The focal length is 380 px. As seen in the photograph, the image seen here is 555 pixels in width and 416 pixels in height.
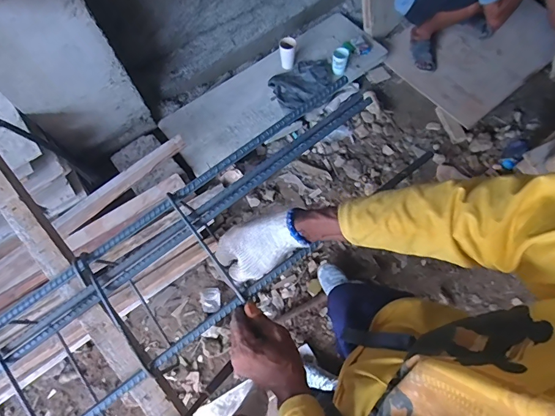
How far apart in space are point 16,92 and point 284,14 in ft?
4.343

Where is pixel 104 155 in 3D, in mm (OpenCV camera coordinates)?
(-747, -228, 1637)

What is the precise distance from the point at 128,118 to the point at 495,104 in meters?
1.810

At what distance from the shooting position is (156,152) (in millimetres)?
1499

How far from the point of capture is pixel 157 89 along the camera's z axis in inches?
68.22

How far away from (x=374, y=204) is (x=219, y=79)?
5.534ft

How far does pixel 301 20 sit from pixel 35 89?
130.6 cm

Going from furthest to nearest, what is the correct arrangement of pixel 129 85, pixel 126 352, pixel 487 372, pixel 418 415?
1. pixel 129 85
2. pixel 126 352
3. pixel 418 415
4. pixel 487 372

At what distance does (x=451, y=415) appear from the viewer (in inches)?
12.62

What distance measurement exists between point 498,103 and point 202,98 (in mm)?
1509

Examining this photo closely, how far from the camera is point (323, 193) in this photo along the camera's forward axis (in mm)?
1745

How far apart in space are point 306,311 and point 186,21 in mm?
1369

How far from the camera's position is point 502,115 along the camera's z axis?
6.097 feet

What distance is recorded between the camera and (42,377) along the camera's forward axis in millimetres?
1487

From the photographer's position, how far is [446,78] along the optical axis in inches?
76.51

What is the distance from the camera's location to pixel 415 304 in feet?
1.915

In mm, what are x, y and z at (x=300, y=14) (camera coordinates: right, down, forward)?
(120, -996, 1958)

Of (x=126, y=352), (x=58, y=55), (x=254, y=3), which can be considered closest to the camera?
(x=126, y=352)

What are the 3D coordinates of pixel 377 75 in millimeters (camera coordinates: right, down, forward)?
(520, -686, 1967)

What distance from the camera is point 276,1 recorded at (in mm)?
1934

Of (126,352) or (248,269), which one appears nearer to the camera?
(248,269)

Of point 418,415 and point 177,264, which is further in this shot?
point 177,264
